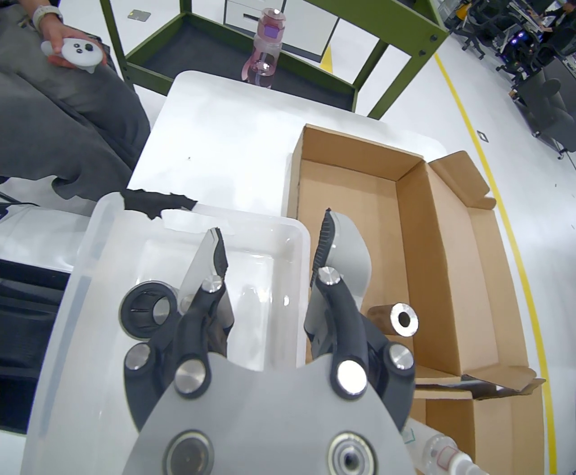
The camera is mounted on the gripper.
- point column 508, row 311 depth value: 37 centimetres.
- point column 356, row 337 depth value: 7 centimetres.
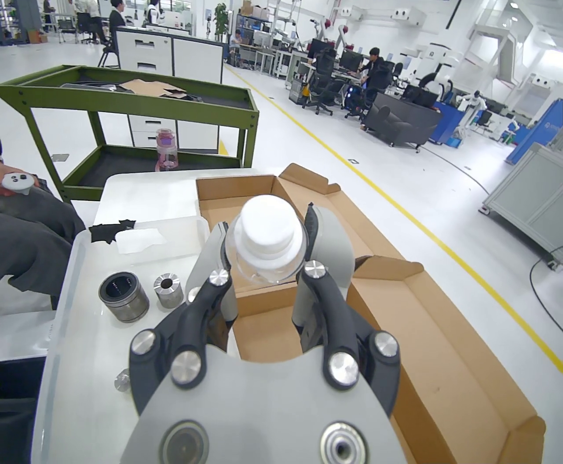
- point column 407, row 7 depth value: 470 centimetres.
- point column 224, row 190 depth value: 57 centimetres.
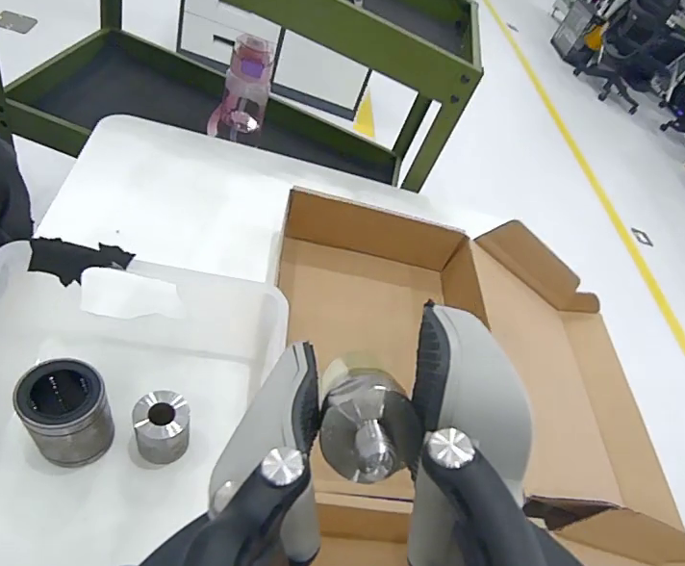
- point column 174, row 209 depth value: 54 centimetres.
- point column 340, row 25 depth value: 60 centimetres.
